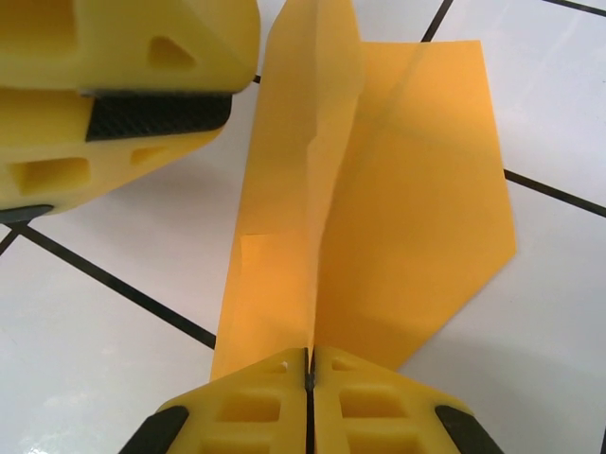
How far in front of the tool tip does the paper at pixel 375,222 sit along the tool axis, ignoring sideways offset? 5.1 cm
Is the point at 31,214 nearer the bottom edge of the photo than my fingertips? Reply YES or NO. NO
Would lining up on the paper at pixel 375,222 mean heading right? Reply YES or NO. YES
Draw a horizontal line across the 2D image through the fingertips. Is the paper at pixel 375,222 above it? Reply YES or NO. YES
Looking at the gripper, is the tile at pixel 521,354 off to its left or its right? right
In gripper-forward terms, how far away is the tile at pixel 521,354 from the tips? 1.6 cm
